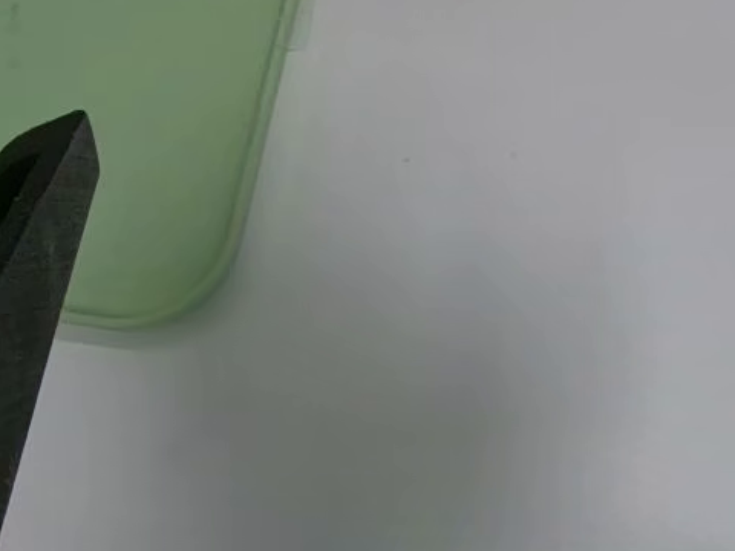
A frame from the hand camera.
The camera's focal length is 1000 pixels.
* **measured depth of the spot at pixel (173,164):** 333 mm
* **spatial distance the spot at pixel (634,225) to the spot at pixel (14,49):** 226 mm
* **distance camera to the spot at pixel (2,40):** 357 mm
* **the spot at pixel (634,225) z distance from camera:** 307 mm
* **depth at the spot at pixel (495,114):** 326 mm
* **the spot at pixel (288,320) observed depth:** 311 mm
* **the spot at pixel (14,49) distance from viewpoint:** 355 mm
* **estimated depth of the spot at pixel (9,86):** 350 mm
